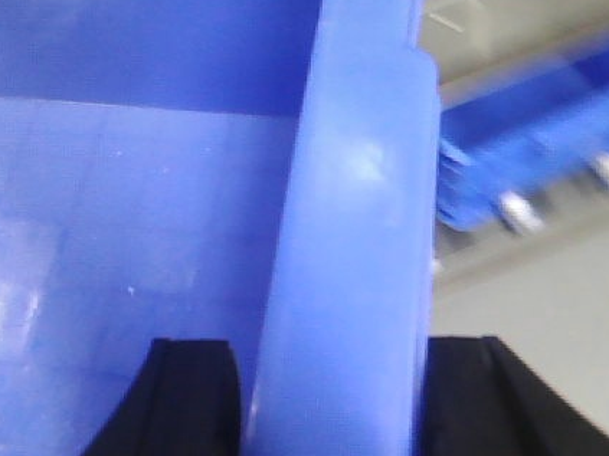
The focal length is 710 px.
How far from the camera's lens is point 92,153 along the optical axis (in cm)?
29.6

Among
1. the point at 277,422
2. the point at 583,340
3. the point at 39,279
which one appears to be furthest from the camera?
the point at 583,340

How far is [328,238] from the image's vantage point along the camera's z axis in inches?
4.19

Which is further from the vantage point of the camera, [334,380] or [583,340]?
[583,340]

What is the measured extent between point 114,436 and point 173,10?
209 millimetres

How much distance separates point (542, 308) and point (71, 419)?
2.844 ft

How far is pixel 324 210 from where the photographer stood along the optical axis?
109 mm

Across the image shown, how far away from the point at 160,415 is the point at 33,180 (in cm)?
23.8

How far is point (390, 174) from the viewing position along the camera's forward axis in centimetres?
11.4

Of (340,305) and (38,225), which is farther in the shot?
(38,225)

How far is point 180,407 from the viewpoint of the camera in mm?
88

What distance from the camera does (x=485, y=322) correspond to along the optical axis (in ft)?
3.390

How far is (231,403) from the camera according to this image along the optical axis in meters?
0.098

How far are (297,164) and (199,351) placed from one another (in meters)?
0.033

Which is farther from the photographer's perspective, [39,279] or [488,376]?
[39,279]

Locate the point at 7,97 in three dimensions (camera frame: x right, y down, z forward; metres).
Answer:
(-0.133, -0.059, 0.322)

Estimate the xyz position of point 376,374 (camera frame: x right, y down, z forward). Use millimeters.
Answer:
(9, 19, 95)

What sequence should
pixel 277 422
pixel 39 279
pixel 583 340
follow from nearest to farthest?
1. pixel 277 422
2. pixel 39 279
3. pixel 583 340

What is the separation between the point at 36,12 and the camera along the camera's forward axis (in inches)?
10.92

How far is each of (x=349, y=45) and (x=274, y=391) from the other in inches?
2.11

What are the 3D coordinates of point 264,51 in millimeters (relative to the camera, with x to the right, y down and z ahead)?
(-16, -69, 276)

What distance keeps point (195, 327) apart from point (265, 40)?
11.2 cm

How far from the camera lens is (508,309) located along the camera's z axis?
3.373ft
